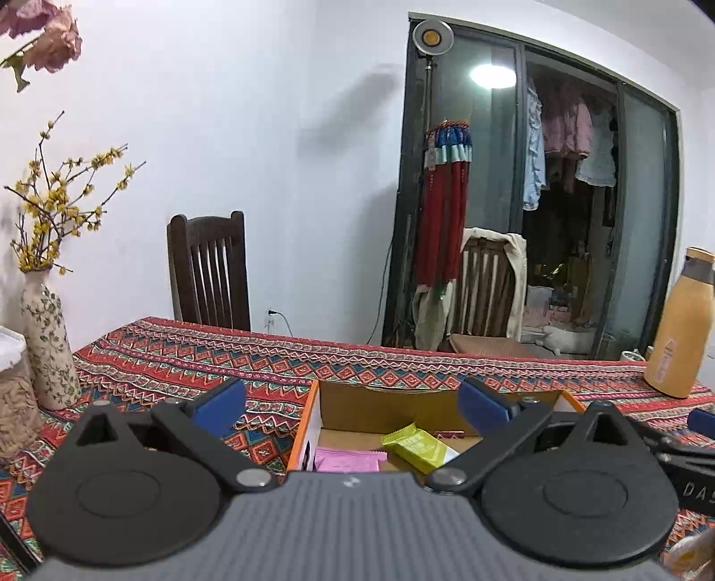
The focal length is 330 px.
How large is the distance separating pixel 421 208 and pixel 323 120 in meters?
0.764

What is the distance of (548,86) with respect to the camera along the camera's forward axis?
2072 mm

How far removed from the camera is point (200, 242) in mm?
851

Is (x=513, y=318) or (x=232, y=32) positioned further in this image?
(x=513, y=318)

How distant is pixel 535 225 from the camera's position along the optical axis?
10.399 feet

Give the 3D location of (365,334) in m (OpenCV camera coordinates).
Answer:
(0.072, 0.216, 2.004)

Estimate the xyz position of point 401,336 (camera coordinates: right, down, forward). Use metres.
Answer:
(0.274, 0.212, 1.862)

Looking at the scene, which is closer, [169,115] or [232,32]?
[169,115]

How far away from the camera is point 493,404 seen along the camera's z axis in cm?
10.2

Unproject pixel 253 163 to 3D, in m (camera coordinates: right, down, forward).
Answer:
(-0.390, -0.529, 1.195)

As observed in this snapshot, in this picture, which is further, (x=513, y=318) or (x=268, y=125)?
(x=513, y=318)

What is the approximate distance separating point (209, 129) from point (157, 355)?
0.682m

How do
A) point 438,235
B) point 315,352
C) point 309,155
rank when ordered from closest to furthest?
point 315,352, point 438,235, point 309,155

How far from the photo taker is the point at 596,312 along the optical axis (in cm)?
265.8

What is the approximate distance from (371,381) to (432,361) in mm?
148

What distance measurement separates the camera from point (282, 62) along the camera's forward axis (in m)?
1.237

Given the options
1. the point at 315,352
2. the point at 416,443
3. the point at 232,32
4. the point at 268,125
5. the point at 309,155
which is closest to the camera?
the point at 416,443

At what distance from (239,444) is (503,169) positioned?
81.36 inches

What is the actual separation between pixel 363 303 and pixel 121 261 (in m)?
1.488

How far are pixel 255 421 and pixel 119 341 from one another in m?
0.373

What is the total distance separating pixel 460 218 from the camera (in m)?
1.399

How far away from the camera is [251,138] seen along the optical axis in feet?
3.704

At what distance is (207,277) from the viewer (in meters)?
0.910
